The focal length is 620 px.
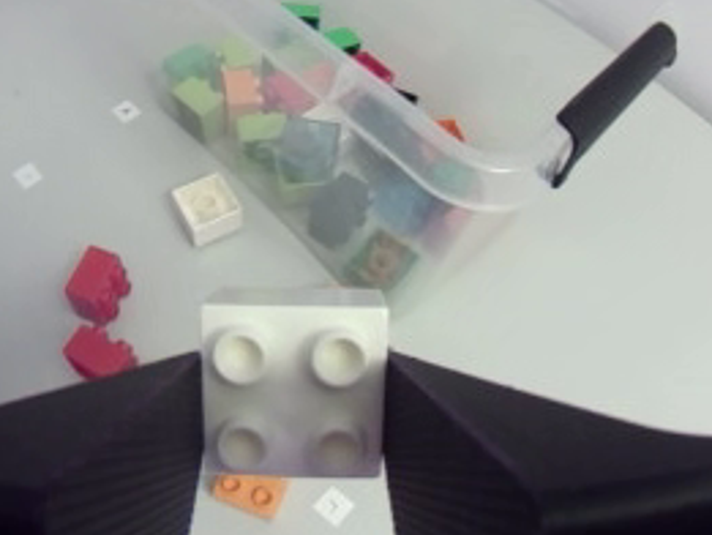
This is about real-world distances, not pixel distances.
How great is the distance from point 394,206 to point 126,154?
219mm

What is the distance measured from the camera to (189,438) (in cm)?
9.0

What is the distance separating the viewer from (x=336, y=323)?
98mm

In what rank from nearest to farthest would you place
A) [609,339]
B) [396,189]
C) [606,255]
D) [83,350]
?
[396,189]
[83,350]
[609,339]
[606,255]

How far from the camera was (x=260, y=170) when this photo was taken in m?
0.342

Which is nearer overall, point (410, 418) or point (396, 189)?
point (410, 418)

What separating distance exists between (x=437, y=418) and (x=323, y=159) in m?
0.216

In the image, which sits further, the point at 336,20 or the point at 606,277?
the point at 336,20

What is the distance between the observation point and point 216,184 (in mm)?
360

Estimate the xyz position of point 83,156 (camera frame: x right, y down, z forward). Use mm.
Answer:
(-181, -72, 381)

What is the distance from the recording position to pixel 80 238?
1.152ft

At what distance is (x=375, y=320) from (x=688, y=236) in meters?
0.406

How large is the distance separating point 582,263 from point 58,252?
332mm

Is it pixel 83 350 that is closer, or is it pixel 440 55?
pixel 83 350

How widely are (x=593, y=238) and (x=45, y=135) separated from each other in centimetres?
38.6

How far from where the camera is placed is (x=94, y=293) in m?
0.302

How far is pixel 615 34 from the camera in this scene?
0.961 ft

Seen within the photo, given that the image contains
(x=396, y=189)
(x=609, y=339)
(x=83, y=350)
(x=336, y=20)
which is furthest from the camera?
(x=336, y=20)

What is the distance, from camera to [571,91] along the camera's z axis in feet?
1.093

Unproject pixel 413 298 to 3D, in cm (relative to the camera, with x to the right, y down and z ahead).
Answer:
(3.0, 1.7, 32.4)

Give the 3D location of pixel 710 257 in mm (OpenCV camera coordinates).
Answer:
(267, -1, 412)

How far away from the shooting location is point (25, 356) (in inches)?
12.17

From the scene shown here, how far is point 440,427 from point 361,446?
32mm
